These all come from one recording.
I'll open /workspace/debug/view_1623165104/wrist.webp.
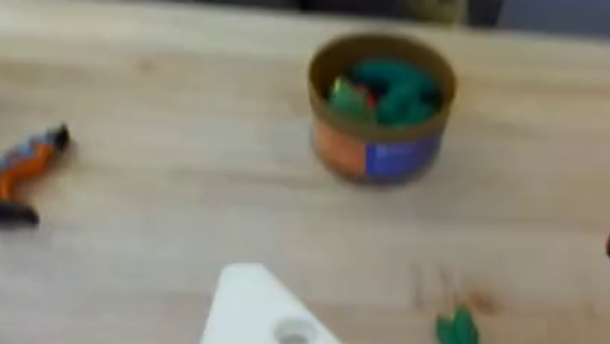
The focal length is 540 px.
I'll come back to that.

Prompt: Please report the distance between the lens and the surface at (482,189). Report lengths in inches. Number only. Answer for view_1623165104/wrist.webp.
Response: 20.8

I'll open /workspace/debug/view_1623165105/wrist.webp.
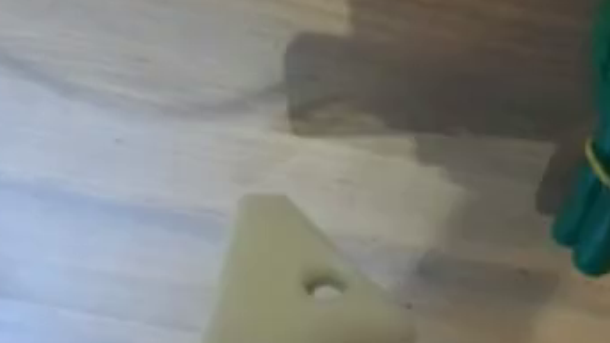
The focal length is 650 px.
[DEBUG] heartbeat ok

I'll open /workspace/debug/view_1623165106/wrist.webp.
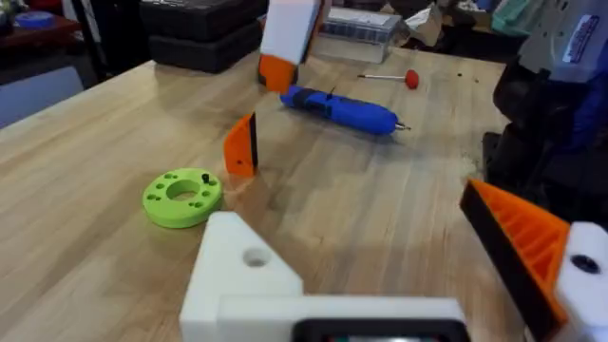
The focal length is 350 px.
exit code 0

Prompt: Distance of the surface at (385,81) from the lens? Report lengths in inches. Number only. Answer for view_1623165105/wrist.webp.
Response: 7.5

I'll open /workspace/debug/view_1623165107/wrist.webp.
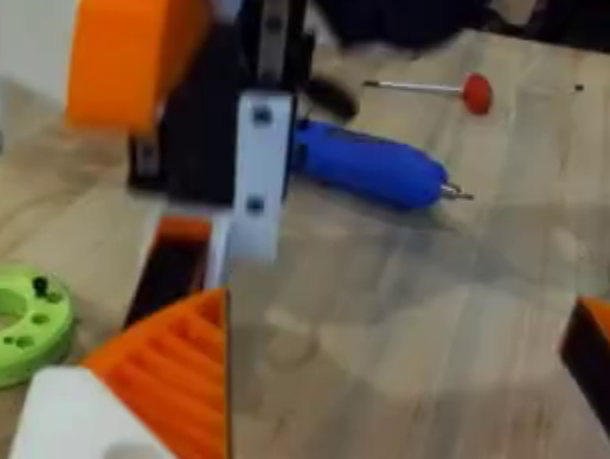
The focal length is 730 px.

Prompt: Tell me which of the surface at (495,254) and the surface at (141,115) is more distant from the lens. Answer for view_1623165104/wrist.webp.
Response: surface at (141,115)

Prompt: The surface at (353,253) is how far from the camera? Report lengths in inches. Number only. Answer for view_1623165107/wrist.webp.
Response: 20.1

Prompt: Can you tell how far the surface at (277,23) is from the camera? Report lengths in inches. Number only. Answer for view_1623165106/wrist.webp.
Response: 11.6

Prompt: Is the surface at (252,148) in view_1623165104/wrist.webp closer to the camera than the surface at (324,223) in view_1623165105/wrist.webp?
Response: no

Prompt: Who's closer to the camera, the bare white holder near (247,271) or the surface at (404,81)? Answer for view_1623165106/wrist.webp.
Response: bare white holder near (247,271)

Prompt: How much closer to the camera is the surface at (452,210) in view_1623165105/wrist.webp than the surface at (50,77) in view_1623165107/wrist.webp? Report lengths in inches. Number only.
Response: 2.7

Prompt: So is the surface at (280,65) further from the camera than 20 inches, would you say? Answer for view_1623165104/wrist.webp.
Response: yes

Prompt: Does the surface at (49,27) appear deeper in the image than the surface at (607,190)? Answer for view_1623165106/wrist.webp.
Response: yes

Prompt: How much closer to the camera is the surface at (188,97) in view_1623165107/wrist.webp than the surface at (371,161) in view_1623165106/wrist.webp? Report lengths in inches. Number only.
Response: 9.9

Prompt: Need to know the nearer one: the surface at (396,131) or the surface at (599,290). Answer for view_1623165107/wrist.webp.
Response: surface at (599,290)

